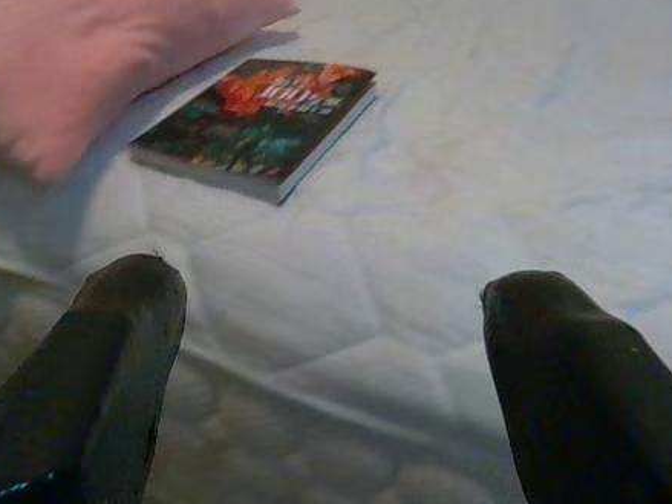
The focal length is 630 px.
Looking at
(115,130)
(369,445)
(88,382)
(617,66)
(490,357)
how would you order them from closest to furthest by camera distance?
(88,382), (490,357), (369,445), (115,130), (617,66)

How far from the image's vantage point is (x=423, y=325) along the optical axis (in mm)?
405

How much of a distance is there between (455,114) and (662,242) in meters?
0.212

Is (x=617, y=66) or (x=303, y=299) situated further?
(x=617, y=66)

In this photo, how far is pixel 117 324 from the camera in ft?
0.243

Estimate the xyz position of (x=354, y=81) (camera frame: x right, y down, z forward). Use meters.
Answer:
(0.017, -0.159, 0.586)

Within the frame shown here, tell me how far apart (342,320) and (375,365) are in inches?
1.41

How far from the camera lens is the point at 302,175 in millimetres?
485

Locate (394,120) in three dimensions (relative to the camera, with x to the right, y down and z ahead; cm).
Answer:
(5.1, -11.7, 56.2)

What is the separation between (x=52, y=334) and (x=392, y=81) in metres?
0.588

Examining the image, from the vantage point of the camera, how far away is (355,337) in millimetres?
411

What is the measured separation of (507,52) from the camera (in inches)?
27.76

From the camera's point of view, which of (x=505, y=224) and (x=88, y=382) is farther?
(x=505, y=224)

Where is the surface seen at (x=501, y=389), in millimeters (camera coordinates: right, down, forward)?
(25, 21, 97)

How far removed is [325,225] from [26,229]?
0.817 ft

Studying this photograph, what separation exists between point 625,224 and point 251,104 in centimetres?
31.5

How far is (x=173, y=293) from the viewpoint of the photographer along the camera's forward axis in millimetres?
97

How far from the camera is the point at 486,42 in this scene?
730 mm

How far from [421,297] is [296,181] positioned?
0.137m

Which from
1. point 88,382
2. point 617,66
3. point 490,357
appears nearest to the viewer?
point 88,382

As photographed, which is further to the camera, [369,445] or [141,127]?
[141,127]

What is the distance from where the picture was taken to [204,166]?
479 millimetres

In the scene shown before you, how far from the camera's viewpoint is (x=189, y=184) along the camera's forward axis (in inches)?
18.95
